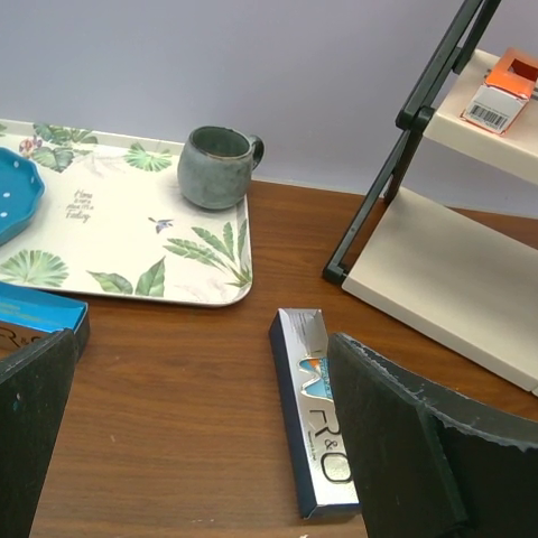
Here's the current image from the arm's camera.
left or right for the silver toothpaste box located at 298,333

right

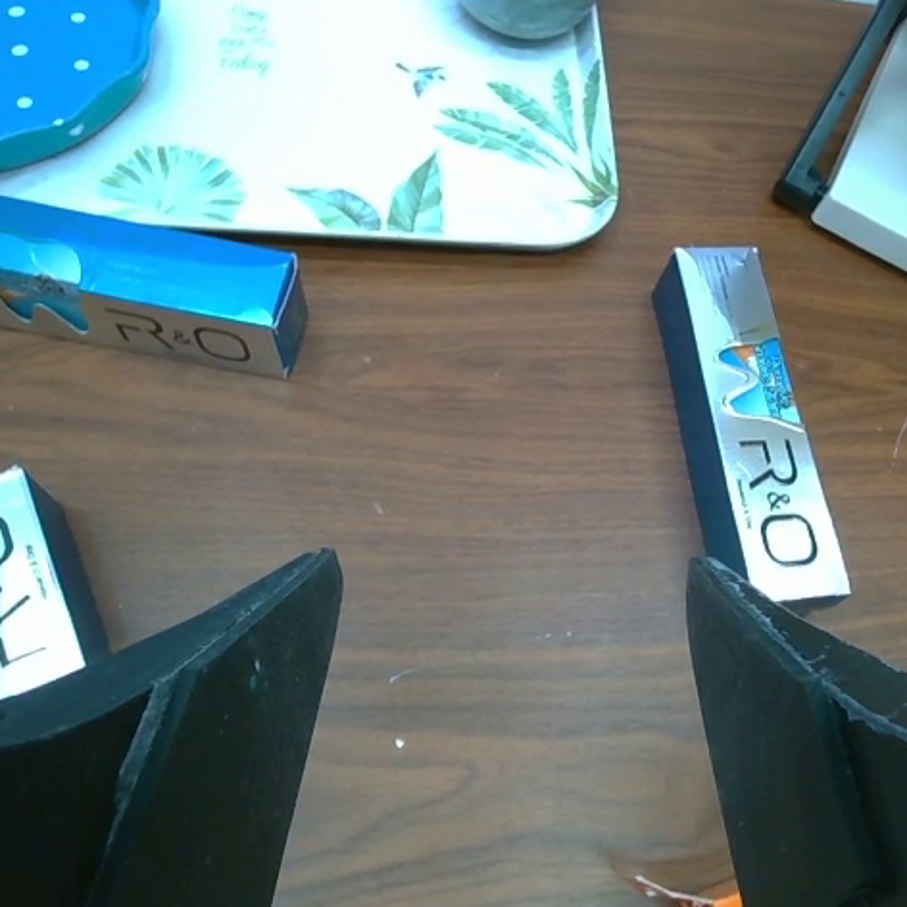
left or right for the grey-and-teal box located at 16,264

left

